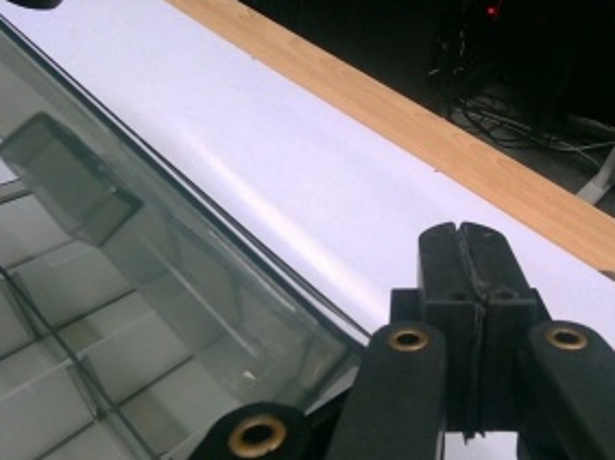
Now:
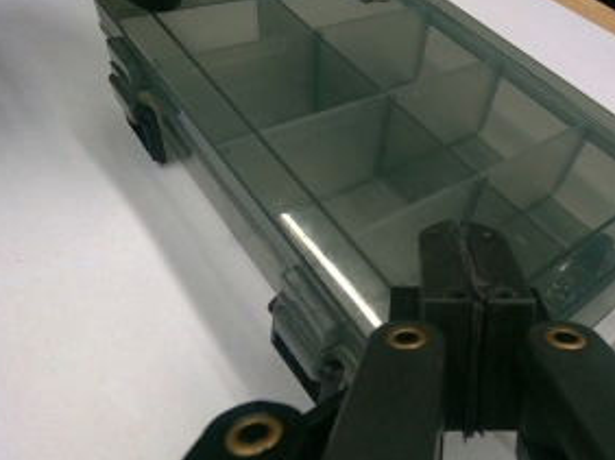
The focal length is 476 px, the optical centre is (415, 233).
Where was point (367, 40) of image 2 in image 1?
[90, 256]
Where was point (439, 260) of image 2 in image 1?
on the gripper
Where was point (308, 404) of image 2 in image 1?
out of view
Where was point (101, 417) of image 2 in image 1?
out of view
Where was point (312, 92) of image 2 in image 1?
[27, 323]
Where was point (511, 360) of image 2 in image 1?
on the gripper
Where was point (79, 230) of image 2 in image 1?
out of view
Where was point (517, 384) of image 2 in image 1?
on the gripper
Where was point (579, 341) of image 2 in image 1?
on the gripper
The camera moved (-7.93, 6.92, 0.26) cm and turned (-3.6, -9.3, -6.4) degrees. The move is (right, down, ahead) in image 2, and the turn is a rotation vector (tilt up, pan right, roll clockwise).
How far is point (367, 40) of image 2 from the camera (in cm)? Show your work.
Same point in image 1: (90, 256)
Lens distortion: small
With the camera's turn undone = (90, 256) rotated by (3.6, 9.3, 6.4) degrees = (193, 196)
Disparity in x = 193 - 367 = -174 px
Pixels from centre = 193 - 415 = -222 px
Depth = (focal length * move right - pixels from centre * move ahead) / disparity = (476 * (-7.93) - (-222) * 0.26) / (-174) = (-3774.68 - (-57.72)) / (-174) = -3716.96 / (-174) = 21.4 cm
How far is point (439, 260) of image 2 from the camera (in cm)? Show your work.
Same point in image 1: it moves with the camera, so can't triangulate
Estimated depth: about 9.2 cm
